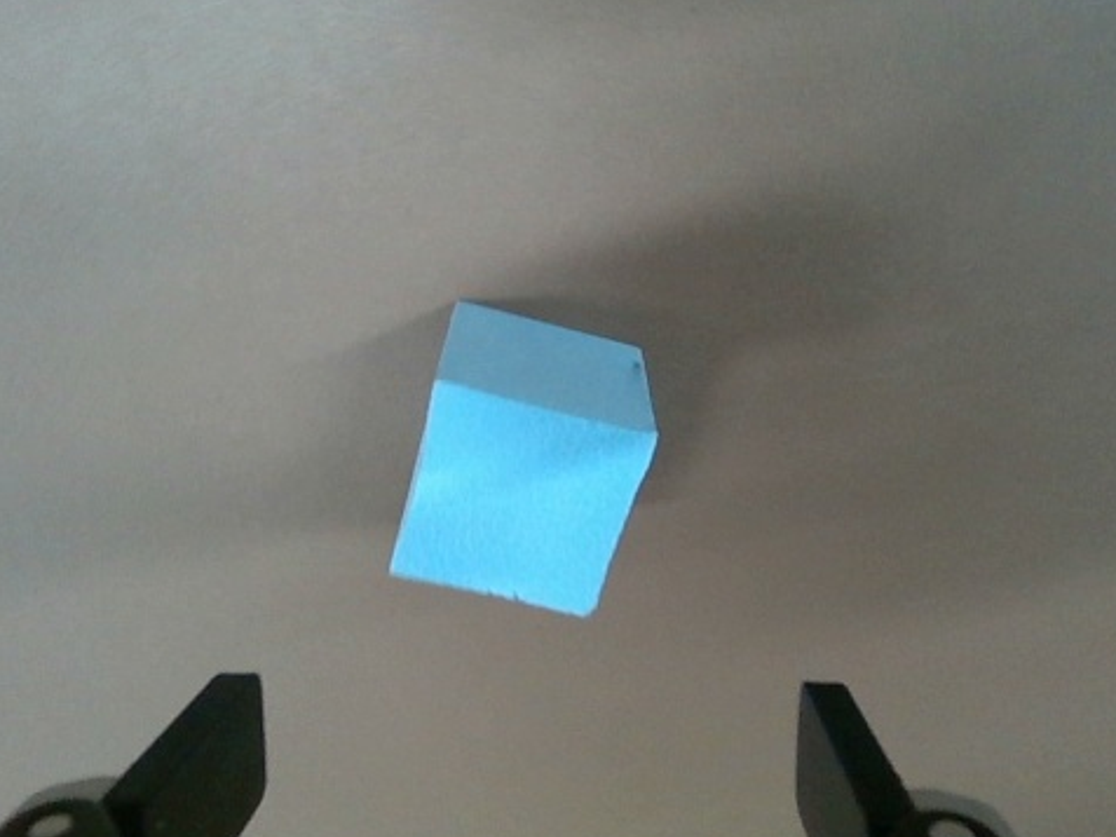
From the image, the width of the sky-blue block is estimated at 56 mm.
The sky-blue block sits 231 mm from the camera.
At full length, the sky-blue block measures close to 80 mm.
